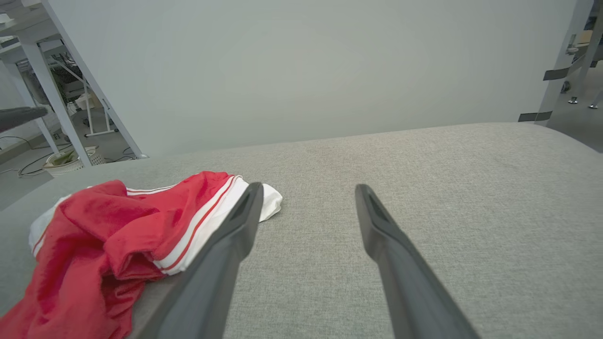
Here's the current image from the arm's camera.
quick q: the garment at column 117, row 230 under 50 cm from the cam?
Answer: Yep.
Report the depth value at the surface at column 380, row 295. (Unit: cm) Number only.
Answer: 17.6
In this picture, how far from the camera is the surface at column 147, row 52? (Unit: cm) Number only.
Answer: 59.7
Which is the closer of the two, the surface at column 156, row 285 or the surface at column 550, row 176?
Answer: surface at column 156, row 285
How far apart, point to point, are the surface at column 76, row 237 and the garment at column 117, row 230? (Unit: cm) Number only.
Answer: 2.9
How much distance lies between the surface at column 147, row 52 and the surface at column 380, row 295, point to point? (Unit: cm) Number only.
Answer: 75.1
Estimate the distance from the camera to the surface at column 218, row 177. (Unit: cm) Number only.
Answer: 33.0
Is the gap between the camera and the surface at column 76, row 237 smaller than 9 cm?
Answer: Nope.
